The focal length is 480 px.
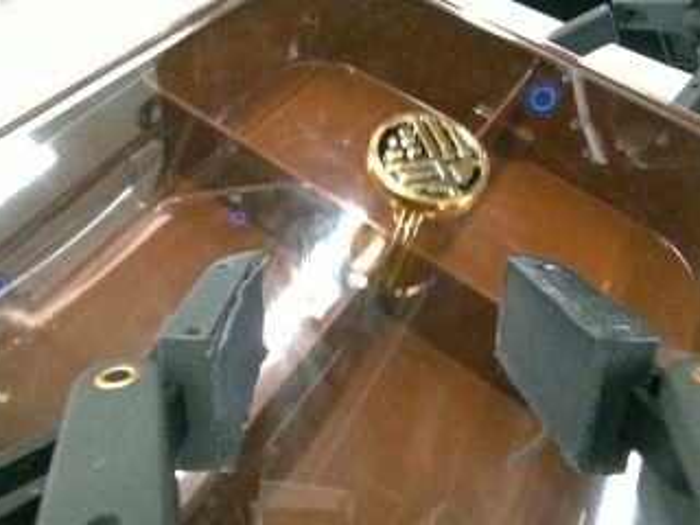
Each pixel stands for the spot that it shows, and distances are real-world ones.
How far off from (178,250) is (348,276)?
75mm

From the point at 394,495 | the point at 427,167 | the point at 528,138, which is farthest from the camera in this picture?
the point at 528,138

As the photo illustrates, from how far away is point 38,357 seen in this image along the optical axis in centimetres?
17.4

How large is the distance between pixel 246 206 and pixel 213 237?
0.020m

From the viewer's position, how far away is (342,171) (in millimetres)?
235

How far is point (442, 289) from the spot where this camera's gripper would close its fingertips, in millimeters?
61

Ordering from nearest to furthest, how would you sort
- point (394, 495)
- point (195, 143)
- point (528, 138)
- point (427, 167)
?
point (427, 167) < point (394, 495) < point (195, 143) < point (528, 138)

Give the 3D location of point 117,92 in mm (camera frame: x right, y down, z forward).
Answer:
(-94, -68, 188)

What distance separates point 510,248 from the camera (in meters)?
0.223

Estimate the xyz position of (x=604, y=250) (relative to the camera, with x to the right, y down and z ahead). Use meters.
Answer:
(0.122, -0.006, 0.229)

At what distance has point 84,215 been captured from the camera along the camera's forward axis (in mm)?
196

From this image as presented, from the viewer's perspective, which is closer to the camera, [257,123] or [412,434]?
[412,434]

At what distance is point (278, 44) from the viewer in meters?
0.253

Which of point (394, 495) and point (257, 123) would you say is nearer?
point (394, 495)

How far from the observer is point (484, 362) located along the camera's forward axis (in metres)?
0.184

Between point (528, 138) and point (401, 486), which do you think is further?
point (528, 138)

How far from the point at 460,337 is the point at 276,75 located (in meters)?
0.173

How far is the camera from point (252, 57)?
241 millimetres

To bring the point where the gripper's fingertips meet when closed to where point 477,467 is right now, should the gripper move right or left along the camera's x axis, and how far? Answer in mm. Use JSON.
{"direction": "right", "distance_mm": 39}

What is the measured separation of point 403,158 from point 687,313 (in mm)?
169

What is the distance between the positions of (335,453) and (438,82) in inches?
7.52

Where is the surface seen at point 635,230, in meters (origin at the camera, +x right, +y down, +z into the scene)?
(0.141, -0.016, 0.236)

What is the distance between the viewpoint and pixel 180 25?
0.659ft

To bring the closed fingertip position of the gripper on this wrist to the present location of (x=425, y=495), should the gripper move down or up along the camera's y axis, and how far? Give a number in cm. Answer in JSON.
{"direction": "down", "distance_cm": 7.4}

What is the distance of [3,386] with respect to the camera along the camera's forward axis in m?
0.168

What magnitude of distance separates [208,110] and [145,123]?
0.113 ft

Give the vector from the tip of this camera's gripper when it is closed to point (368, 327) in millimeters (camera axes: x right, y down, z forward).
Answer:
(0, 19, 81)
